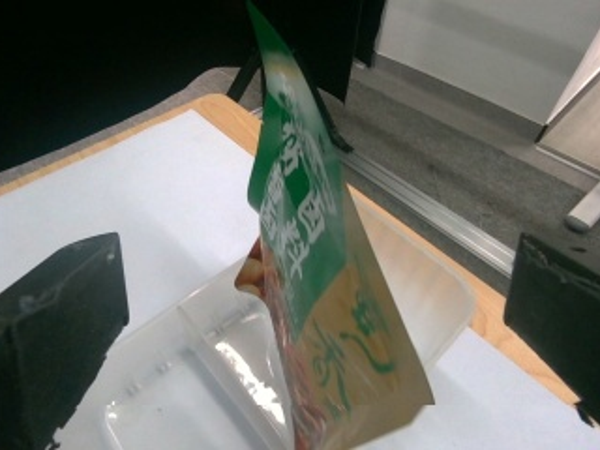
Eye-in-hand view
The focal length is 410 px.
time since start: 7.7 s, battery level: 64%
The spot at (480, 289): how much farther than the green pouch near (310, 282)? [inches]
8.1 in
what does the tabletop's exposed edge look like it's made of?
light wood
Find the depth of the spot at (349, 32). [inches]
49.8 in
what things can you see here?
a packet, a clear tub, a table, two gripper jaws, grey flooring
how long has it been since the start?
it's been 7.7 seconds since the start.
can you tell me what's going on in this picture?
a green and tan packet stands upright in a clear plastic tub on a table, with dark gripper jaws on either side.
